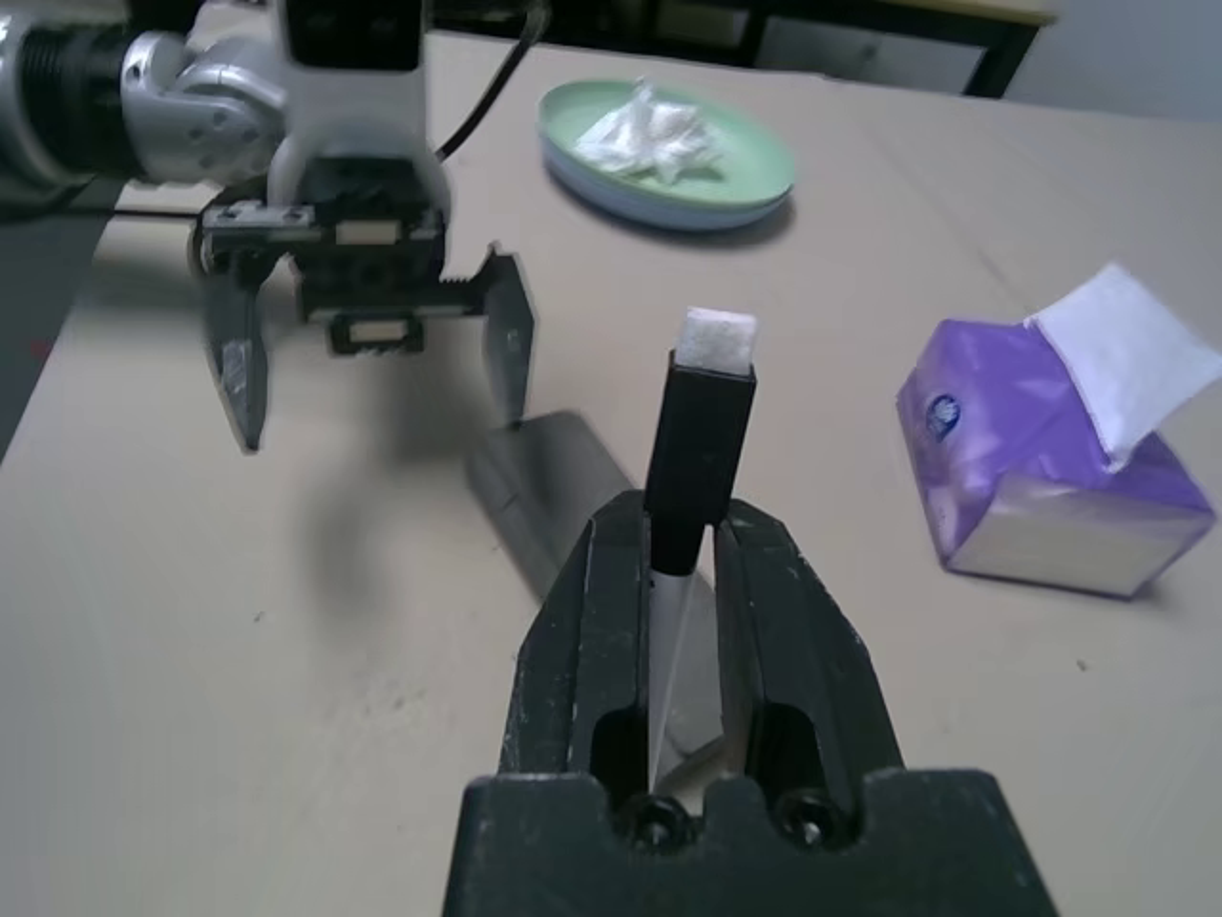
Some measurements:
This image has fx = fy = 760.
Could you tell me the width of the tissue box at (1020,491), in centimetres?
The true width of the tissue box at (1020,491) is 9.0 cm.
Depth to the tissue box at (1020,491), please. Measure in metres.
The range from the camera to the tissue box at (1020,491) is 0.316 m.
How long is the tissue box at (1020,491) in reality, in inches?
In real life, the tissue box at (1020,491) is about 5.6 in long.
